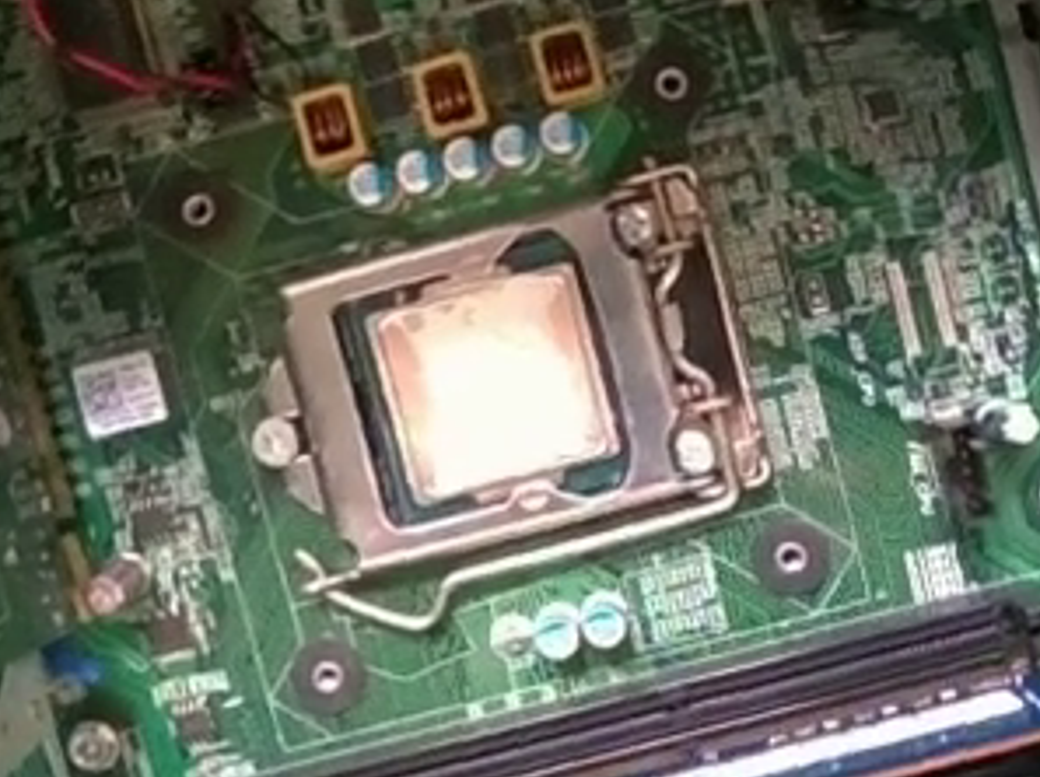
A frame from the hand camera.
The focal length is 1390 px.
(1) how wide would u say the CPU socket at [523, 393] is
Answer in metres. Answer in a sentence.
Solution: The span of the CPU socket at [523, 393] from edge to edge is 0.051 metres.
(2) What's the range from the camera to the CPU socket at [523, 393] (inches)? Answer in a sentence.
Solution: The camera sees the CPU socket at [523, 393] at a depth of 8.3 inches.
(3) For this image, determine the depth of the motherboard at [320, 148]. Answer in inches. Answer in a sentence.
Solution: The range from the camera to the motherboard at [320, 148] is 8.2 inches.
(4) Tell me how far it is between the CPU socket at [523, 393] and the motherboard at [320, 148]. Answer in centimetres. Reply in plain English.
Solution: Straight-line distance, the CPU socket at [523, 393] to the motherboard at [320, 148]: 4.8 centimetres.
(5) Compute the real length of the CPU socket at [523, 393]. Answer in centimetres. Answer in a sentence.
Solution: The longest side of the CPU socket at [523, 393] is approximately 7.3 centimetres.
